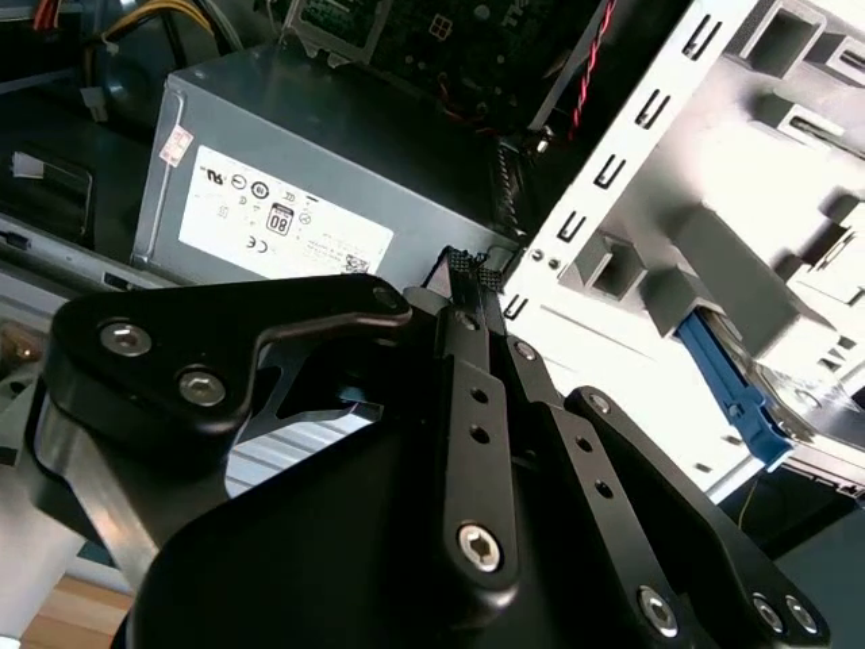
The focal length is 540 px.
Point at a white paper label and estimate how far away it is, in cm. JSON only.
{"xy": [250, 219], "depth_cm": 20.8}
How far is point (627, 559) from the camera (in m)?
0.071
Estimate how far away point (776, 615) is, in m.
0.077
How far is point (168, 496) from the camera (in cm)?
6.8
